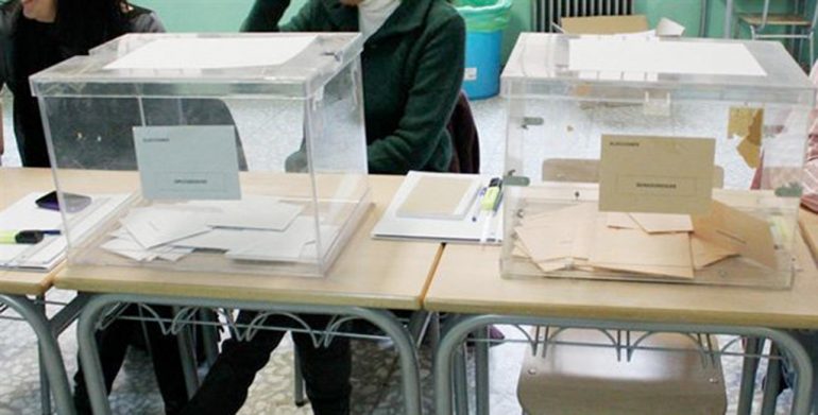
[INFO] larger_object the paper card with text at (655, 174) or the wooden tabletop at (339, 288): wooden tabletop
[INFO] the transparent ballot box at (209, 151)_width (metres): 0.43
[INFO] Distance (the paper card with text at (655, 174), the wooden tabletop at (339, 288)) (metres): 0.57
